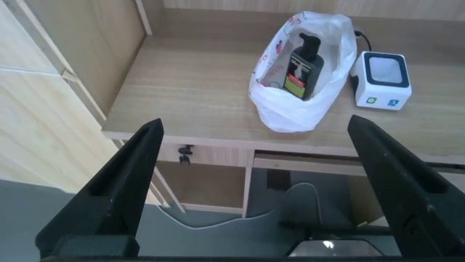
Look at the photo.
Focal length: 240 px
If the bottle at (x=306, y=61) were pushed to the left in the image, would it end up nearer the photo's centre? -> yes
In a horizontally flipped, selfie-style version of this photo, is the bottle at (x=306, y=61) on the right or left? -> left
